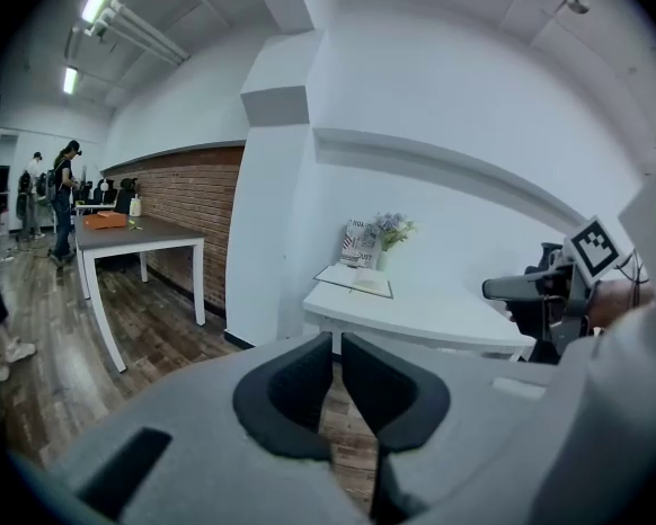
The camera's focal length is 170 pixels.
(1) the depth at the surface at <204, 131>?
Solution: 96.6 centimeters
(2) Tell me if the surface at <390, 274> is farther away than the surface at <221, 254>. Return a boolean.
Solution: False
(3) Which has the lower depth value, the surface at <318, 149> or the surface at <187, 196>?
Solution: The surface at <318, 149>
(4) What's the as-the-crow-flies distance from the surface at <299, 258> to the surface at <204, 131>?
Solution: 128.6 centimeters
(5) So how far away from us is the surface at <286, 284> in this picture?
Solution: 100.5 centimeters
